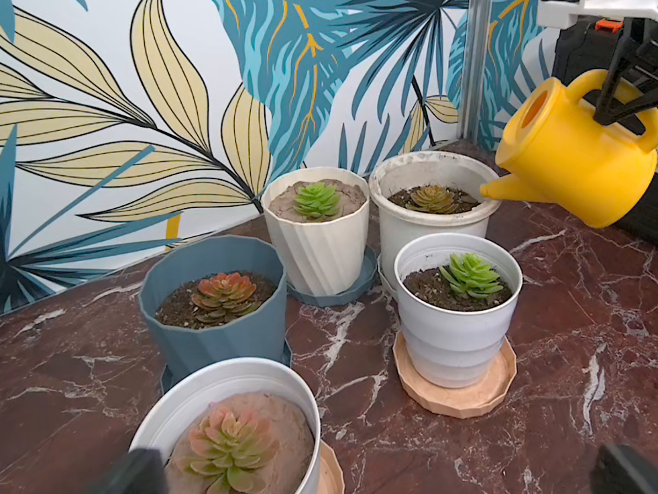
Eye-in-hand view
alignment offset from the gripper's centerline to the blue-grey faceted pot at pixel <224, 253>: Left by 17.0 centimetres; down by 17.9 centimetres.
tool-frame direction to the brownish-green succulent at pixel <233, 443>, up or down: Down.
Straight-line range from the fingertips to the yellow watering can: 38.3 centimetres.
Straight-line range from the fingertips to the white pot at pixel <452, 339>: 34.9 centimetres.
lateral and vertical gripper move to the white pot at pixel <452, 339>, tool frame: Right by 7.1 centimetres; down by 21.1 centimetres.
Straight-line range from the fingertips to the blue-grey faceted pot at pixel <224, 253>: 43.8 centimetres.
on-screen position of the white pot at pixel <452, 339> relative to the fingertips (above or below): Above.
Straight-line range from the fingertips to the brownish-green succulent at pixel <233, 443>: 25.9 centimetres.
